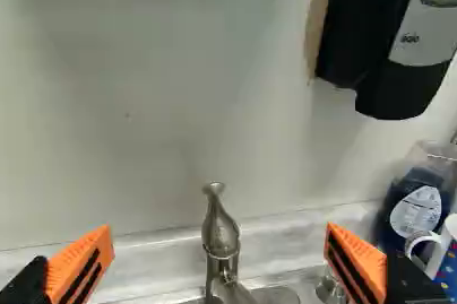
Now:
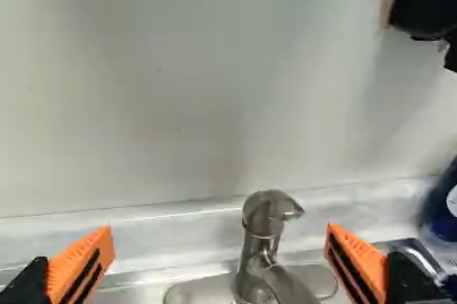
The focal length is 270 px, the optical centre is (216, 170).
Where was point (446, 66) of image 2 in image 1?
[356, 109]
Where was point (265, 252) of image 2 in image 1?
[224, 272]
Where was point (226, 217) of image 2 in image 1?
[195, 244]
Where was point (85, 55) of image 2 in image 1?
[63, 105]
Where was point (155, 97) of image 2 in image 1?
[125, 138]
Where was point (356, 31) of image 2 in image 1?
[290, 82]
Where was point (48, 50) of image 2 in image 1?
[31, 101]
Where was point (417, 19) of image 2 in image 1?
[335, 73]
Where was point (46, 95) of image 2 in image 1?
[28, 138]
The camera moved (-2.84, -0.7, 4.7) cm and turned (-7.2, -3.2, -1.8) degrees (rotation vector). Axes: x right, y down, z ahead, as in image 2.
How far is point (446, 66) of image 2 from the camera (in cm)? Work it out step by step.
Match in image 1: (356, 109)
Lens distortion: small
Corrected for the turn = (356, 109) rotated by (7.2, 3.2, 1.8) degrees = (384, 75)
Disparity in x = 384 − 446 = -62 px
Pixels from centre = 384 − 216 = 168 px
Depth = (focal length × move right − pixels from centre × move ahead) ÷ disparity = (270 × (-2.84) − 168 × 4.7) ÷ (-62) = (-766.8 − 789.6) ÷ (-62) = -1556.4 ÷ (-62) = 25.1 cm
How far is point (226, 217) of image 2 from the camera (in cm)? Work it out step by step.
Match in image 1: (195, 244)
Lens distortion: small
Corrected for the turn = (195, 244) rotated by (7.2, 3.2, 1.8) degrees = (209, 208)
Disparity in x = 209 − 226 = -17 px
Pixels from centre = 209 − 216 = -7 px
Depth = (focal length × move right − pixels from centre × move ahead) ÷ disparity = (270 × (-2.84) − (-7) × 4.7) ÷ (-17) = (-766.8 − (-32.9)) ÷ (-17) = -733.9 ÷ (-17) = 43.2 cm
